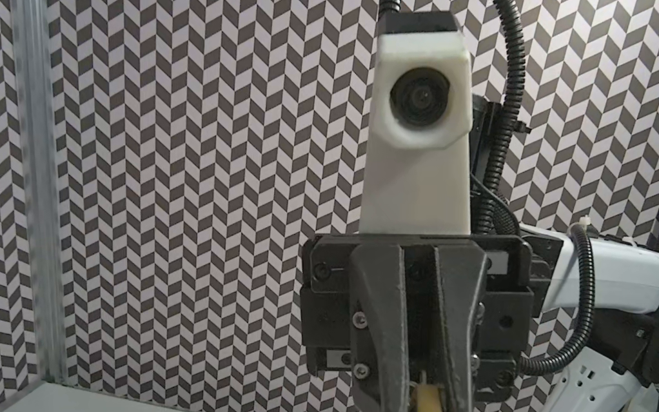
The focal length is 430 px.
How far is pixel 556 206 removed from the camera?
26.73 inches

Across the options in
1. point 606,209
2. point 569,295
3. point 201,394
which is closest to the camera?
point 569,295

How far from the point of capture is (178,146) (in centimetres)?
76.9

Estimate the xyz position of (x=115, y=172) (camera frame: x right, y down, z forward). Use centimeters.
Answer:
(-36.2, -4.3, 79.2)

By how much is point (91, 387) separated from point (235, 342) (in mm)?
319

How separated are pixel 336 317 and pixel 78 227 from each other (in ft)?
2.510

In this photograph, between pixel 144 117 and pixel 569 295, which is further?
pixel 144 117

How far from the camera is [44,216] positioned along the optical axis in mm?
784

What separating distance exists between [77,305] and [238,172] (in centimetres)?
40.9

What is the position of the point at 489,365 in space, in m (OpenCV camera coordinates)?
(0.075, 0.070, 0.188)

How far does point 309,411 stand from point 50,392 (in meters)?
0.465

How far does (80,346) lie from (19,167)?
32.8cm

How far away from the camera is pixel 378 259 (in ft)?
0.565

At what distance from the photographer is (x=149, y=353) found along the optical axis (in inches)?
32.63

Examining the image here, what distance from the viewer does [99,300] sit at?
830 millimetres

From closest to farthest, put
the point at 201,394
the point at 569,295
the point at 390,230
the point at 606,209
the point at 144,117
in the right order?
the point at 390,230 → the point at 569,295 → the point at 606,209 → the point at 144,117 → the point at 201,394

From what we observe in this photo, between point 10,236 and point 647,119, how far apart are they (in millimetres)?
1003

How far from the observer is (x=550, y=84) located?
66.4 centimetres

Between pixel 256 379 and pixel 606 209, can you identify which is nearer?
pixel 606 209

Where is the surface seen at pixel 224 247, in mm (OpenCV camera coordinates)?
(-181, 77, 780)

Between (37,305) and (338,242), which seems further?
(37,305)

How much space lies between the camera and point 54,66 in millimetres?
781

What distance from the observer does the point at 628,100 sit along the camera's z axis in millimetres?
648
